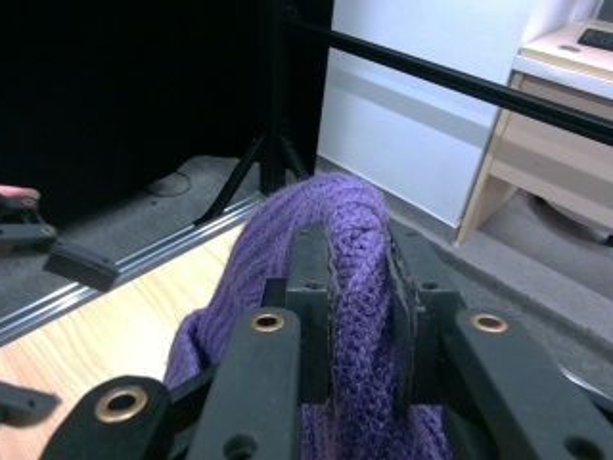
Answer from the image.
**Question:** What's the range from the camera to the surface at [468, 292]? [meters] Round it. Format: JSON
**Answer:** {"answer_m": 1.4}

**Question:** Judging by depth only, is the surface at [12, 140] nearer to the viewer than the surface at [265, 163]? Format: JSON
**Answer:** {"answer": true}

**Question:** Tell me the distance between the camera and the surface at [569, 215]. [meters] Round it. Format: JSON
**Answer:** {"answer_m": 1.6}

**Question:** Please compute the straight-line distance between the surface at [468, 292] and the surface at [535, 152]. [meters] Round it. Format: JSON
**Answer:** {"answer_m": 0.5}

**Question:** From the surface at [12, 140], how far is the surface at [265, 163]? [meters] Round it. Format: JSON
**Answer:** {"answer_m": 0.8}

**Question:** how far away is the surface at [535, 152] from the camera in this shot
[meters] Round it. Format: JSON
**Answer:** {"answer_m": 1.3}

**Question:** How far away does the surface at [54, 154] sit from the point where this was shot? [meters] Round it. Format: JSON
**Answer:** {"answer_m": 1.4}

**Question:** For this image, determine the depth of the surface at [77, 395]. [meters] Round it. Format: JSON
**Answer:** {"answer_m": 0.5}

